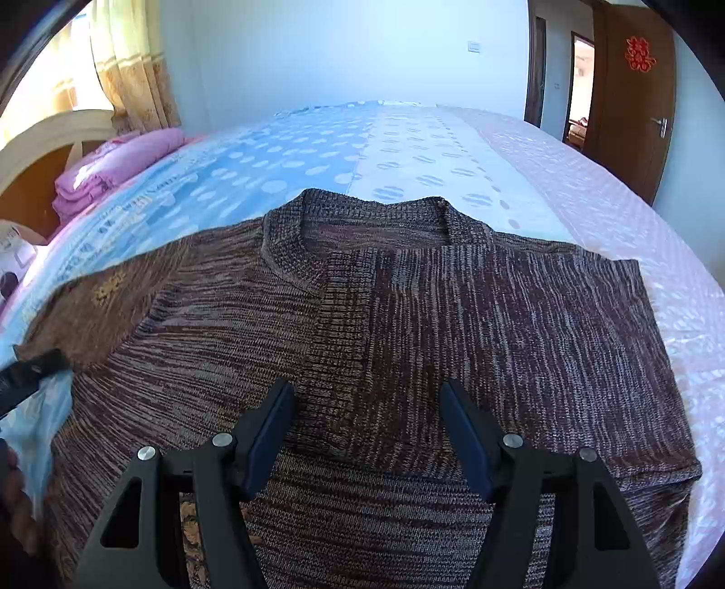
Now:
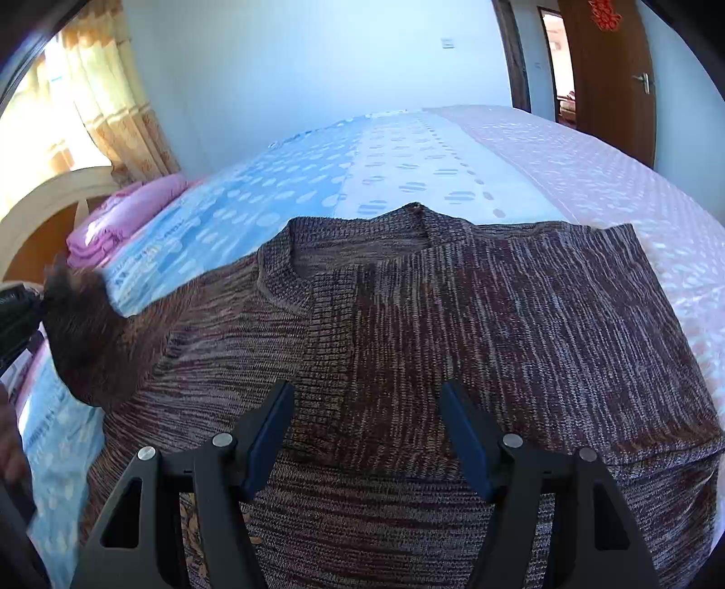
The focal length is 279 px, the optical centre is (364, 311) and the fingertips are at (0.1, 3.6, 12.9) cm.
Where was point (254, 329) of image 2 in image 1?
[256, 301]
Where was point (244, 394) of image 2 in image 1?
[242, 373]
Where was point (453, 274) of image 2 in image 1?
[472, 276]
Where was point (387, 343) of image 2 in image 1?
[405, 336]
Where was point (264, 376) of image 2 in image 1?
[267, 354]
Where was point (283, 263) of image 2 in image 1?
[292, 233]
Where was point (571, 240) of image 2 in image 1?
[583, 265]
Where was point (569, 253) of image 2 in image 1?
[581, 277]
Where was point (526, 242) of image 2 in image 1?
[543, 258]
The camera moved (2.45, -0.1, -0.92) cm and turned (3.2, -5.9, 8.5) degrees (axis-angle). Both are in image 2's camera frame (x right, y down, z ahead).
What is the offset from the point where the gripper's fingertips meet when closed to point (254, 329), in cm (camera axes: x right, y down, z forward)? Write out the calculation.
In image 1: (256, 301)
Lens distortion: small
With the camera's turn undone = (256, 301) rotated by (-3.2, 5.9, -8.5) degrees = (289, 330)
Disparity in x = 289 - 254 = 35 px
Pixels from centre = 289 - 364 = -75 px
Depth = (focal length · move right - pixels from centre · move ahead) / disparity = (279 · 2.45 - (-75) · (-0.92)) / 35 = (683.55 - 69) / 35 = 614.55 / 35 = 17.6 cm
Right of the camera ≈ -7.3 cm
Down from the camera ≈ 1.2 cm
Offset = (right, down, depth) - fingertips = (-7.3, 1.2, 17.6) - (0.1, 3.6, 12.9) = (-7.4, -2.4, 4.7) cm
Is that point where the fingertips would close? no
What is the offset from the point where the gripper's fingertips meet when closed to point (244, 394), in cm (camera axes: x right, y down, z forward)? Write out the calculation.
In image 1: (242, 373)
Lens distortion: too large to triangulate
Depth ≈ 13.8 cm
Right of the camera ≈ -6.6 cm
Down from the camera ≈ 4.5 cm
Offset = (right, down, depth) - fingertips = (-6.6, 4.5, 13.8) - (0.1, 3.6, 12.9) = (-6.7, 0.9, 0.9) cm
Is that point where the fingertips would close? no
